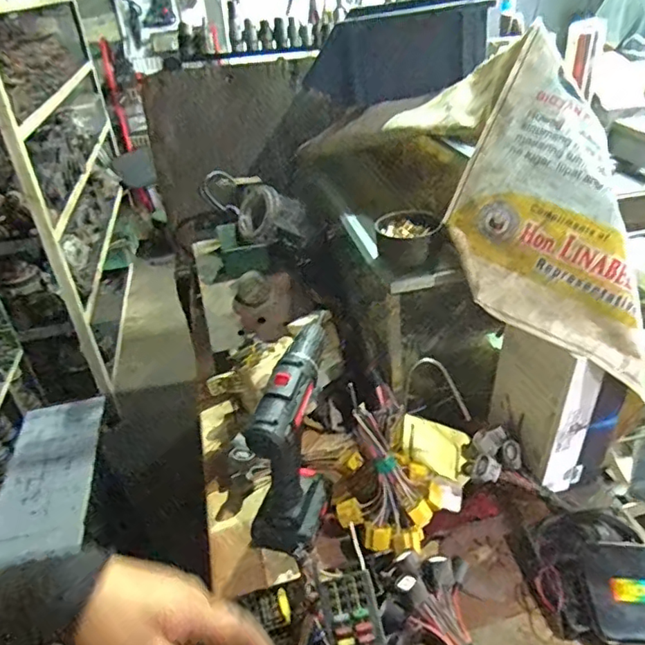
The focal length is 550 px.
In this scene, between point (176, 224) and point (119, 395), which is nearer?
point (176, 224)

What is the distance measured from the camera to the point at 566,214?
576 mm

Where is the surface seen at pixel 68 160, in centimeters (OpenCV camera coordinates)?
(-99.7, -63.5, 216.5)

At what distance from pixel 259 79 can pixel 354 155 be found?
0.336 metres

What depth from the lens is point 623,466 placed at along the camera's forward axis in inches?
57.23

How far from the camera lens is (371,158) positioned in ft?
3.284

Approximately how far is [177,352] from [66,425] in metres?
0.993

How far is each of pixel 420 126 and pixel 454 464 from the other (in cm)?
44.6

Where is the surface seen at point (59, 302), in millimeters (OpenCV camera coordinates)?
(-922, -72, 1933)

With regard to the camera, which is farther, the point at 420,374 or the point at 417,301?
the point at 420,374

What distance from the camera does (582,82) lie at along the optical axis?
52.03 inches

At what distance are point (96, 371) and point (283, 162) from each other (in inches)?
51.64

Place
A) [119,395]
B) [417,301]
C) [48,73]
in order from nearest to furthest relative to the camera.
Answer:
1. [417,301]
2. [48,73]
3. [119,395]

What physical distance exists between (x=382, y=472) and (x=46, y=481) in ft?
3.334

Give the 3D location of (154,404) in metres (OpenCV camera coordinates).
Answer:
(-0.713, 0.348, 2.339)

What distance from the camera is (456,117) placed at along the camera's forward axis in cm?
69.0

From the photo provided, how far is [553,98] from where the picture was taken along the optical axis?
1.915 feet

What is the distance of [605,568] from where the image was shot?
568mm

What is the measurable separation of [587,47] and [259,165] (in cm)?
82.2

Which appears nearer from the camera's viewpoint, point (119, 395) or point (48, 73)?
point (48, 73)

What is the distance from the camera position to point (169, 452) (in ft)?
7.621

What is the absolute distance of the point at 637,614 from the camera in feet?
1.752

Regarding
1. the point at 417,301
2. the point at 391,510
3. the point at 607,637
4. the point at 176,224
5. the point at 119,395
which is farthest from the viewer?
the point at 119,395
